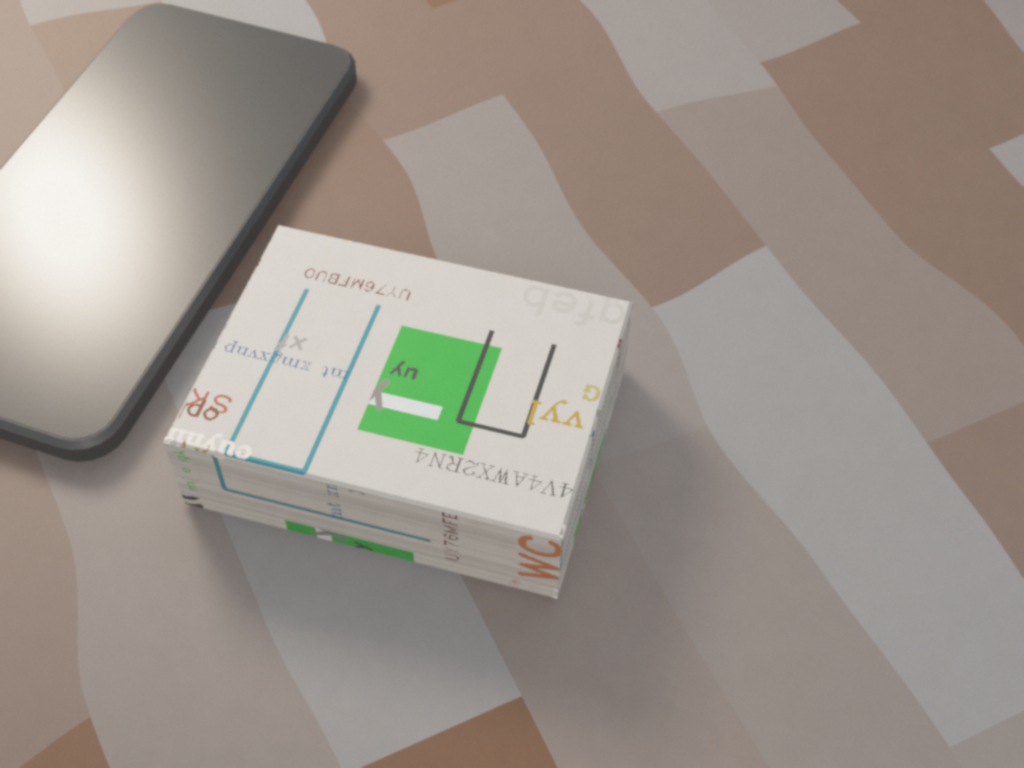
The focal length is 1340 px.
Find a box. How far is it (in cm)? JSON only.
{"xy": [406, 408], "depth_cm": 29.0}
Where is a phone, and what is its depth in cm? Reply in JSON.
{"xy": [145, 212], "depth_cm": 35.0}
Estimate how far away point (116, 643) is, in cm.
28.5
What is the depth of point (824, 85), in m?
0.39
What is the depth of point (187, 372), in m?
0.33
